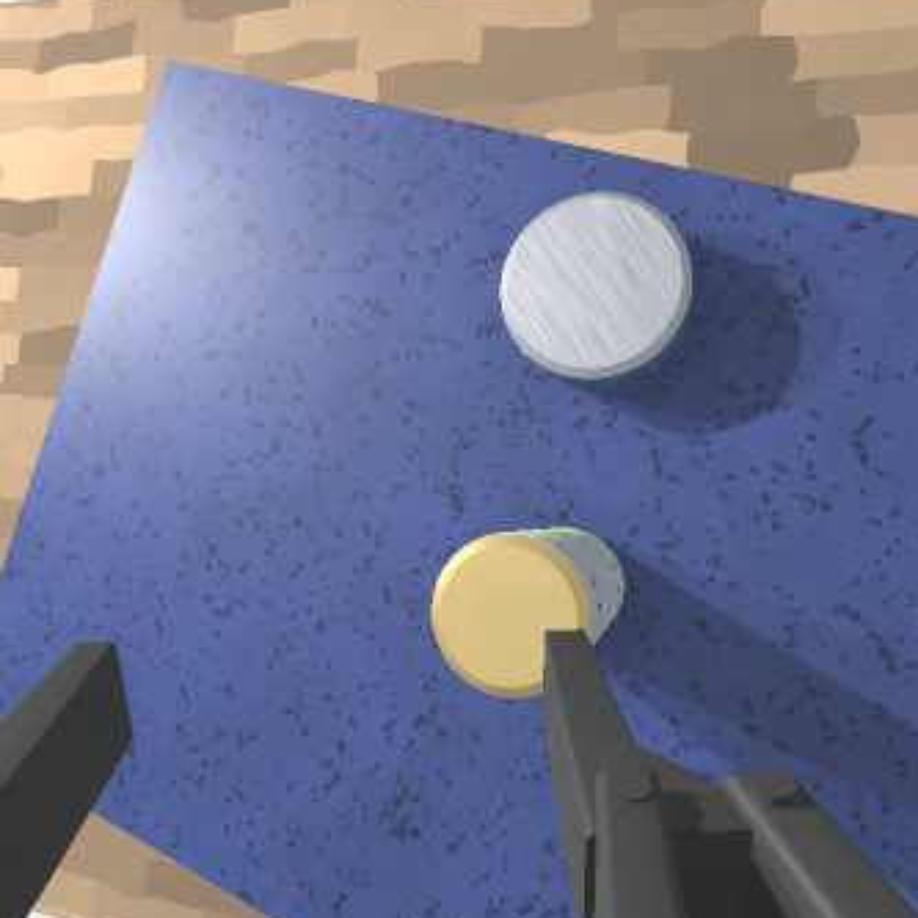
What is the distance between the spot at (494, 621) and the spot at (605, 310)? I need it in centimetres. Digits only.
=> 16.1
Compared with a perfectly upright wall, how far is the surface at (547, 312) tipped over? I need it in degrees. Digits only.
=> 90
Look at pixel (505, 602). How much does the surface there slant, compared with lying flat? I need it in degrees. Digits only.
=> 0
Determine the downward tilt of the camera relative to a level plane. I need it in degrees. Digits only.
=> 73
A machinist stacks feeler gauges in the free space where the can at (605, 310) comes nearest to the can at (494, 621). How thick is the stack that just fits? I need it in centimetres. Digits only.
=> 6.7
